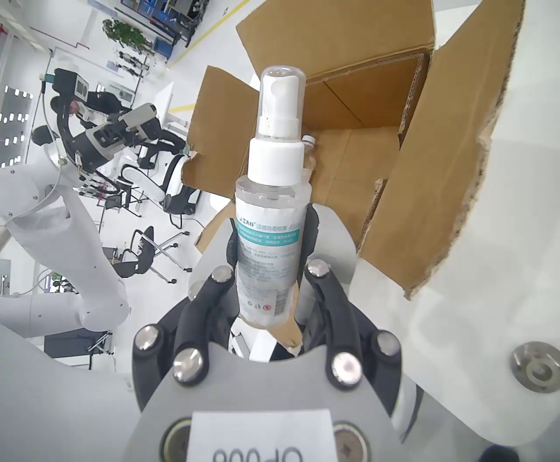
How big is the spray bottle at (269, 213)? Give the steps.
Actual size ≈ 13.8 cm
Opposite edges: (254, 326), (290, 67)
Size in the image = √((290 - 254)² + (326 - 67)²) = 261 px
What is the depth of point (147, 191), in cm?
212.9
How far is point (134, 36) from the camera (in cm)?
438.6
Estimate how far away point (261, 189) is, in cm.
9.8
